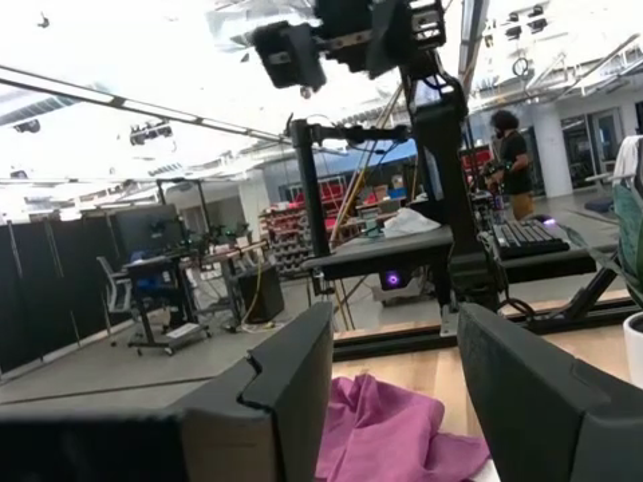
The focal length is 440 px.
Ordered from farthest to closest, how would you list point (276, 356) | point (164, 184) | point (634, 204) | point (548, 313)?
point (164, 184)
point (548, 313)
point (634, 204)
point (276, 356)

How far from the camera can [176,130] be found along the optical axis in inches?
193.02

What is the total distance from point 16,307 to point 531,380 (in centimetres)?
497.4

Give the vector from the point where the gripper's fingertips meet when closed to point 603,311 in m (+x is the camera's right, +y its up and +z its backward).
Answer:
(0.450, -0.097, -0.571)

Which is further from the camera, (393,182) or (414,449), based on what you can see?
(393,182)

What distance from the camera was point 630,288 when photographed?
49.5 centimetres

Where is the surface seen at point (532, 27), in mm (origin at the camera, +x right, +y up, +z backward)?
(2100, 2128, -4142)

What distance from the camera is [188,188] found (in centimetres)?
486.3

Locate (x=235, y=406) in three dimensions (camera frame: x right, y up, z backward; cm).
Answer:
(-1.1, -2.2, -5.9)

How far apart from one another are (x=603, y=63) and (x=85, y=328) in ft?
19.154

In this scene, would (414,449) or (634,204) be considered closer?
(414,449)

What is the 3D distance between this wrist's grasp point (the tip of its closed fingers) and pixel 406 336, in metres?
0.739

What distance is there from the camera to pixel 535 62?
13.902 feet

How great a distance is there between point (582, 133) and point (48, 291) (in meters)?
5.457

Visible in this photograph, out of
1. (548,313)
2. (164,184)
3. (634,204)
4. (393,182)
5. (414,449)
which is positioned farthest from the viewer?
(164,184)

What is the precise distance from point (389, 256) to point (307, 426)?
3.464 ft

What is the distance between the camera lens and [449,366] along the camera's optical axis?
2.168 ft

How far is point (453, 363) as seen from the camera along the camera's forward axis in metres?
0.663

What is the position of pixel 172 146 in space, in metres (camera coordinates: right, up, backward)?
(-1.640, 1.045, -4.955)

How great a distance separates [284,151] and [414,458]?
15.499 ft

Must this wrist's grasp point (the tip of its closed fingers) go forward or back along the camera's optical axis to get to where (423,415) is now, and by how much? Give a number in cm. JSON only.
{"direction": "forward", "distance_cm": 35.3}

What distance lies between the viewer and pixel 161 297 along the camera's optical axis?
4307 millimetres

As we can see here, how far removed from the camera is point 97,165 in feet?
16.200

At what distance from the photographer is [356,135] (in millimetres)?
1285

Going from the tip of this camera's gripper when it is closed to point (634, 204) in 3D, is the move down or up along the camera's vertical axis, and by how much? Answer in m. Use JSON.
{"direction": "up", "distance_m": 0.065}

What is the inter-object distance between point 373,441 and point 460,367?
0.236m

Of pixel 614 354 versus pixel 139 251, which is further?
pixel 139 251
